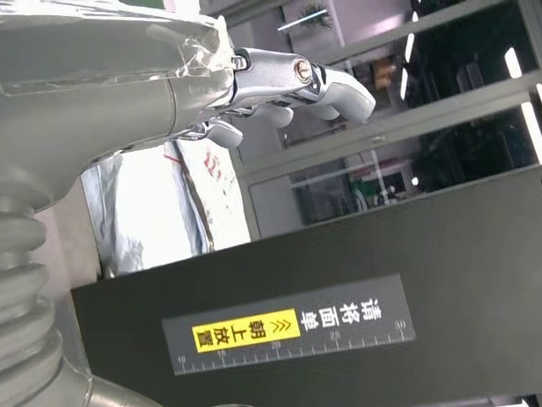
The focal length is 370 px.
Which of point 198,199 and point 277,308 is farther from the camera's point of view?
point 198,199

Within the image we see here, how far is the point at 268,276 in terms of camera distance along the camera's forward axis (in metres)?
0.293

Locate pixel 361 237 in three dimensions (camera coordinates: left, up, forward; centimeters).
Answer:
(-6.7, -2.5, 26.8)

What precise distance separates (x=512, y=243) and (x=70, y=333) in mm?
380

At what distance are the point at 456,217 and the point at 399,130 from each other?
2.188m

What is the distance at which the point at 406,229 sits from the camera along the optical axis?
0.844 ft

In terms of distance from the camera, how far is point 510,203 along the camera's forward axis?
236mm

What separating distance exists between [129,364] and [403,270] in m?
0.258

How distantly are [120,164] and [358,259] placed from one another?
310mm

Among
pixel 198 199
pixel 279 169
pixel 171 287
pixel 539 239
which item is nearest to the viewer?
pixel 539 239

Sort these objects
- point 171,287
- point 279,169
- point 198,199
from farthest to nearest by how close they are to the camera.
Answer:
point 279,169
point 198,199
point 171,287

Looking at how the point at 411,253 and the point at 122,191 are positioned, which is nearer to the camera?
the point at 411,253

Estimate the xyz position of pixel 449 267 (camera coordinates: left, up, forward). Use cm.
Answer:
(-12.5, -4.5, 24.8)

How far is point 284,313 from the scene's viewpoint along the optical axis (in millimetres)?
288

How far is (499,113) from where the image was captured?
2097mm

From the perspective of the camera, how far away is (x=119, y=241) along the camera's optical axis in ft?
1.349

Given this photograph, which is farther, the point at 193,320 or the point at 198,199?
the point at 198,199

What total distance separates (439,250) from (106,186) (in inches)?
14.51

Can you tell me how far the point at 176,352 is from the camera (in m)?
0.321

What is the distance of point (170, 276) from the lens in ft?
1.058

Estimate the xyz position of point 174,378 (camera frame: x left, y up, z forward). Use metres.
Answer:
(0.085, -0.154, 0.321)

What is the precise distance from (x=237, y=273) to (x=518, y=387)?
0.215 metres

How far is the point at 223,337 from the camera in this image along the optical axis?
1.005ft
